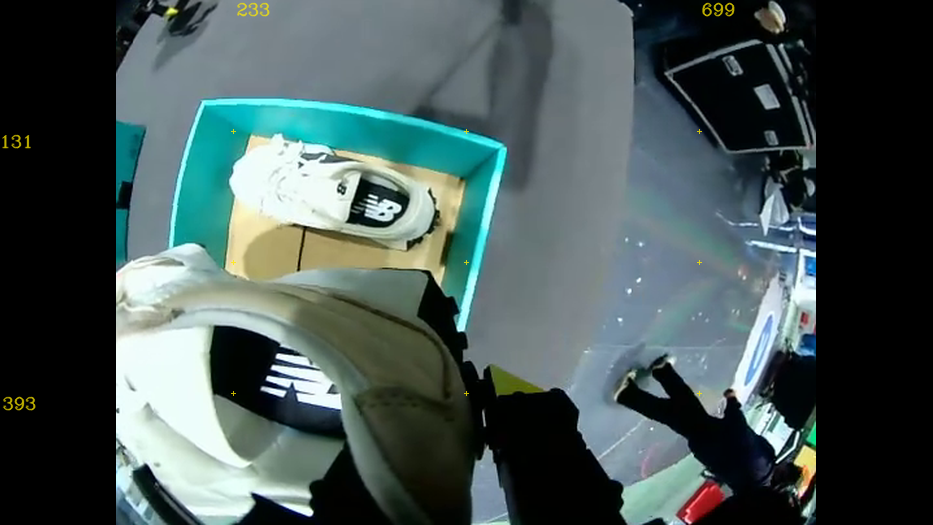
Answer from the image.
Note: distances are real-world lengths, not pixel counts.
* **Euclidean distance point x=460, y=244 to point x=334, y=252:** 18 centimetres.
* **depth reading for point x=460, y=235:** 33 centimetres.
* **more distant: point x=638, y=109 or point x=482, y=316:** Point x=638, y=109.
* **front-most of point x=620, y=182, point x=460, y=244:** Point x=460, y=244.
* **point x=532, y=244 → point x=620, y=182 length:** 22 centimetres.
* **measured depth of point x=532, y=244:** 41 centimetres.
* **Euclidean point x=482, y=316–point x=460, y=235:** 15 centimetres.
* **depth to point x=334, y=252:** 35 centimetres.
